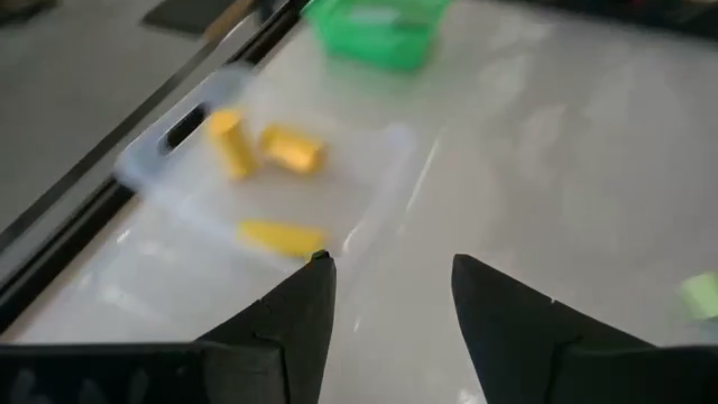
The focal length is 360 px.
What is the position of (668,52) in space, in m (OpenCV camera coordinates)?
(0.388, -0.195, 0.456)

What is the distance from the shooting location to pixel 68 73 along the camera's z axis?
1.855m

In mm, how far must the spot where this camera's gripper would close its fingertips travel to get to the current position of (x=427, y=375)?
188

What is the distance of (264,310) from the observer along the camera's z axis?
0.070 meters

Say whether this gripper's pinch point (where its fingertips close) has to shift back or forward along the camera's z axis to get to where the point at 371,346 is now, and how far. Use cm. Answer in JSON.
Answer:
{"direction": "forward", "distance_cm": 16.3}

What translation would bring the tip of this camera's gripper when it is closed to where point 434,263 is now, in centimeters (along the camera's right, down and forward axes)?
(5.1, 3.0, 19.8)

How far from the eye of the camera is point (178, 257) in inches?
12.42

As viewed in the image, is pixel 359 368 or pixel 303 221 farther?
pixel 303 221

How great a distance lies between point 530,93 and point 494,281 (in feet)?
1.325

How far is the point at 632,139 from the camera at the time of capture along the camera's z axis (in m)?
0.380

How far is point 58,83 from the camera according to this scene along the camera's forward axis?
5.938 ft

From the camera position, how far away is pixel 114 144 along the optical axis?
1.576 m

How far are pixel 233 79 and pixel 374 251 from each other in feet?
0.670

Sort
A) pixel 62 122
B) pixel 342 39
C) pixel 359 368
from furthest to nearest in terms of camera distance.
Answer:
pixel 62 122, pixel 342 39, pixel 359 368

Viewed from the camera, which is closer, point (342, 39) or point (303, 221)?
point (303, 221)

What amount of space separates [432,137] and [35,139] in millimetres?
1966

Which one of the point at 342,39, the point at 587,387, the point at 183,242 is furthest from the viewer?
the point at 342,39

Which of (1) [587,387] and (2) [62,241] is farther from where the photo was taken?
(2) [62,241]

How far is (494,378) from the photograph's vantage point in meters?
0.081

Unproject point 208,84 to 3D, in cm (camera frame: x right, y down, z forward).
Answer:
(-13.7, -10.7, 32.1)

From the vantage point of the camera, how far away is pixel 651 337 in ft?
0.889

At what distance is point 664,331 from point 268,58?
0.494 m

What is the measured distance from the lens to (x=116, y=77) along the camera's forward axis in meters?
1.829

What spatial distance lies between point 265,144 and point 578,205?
30.3cm

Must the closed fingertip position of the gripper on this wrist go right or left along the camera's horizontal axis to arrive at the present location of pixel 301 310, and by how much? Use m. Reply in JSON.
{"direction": "left", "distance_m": 0.022}

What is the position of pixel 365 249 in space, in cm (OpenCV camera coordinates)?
(0.2, 3.8, 31.5)

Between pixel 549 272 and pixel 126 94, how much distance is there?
2.048 m
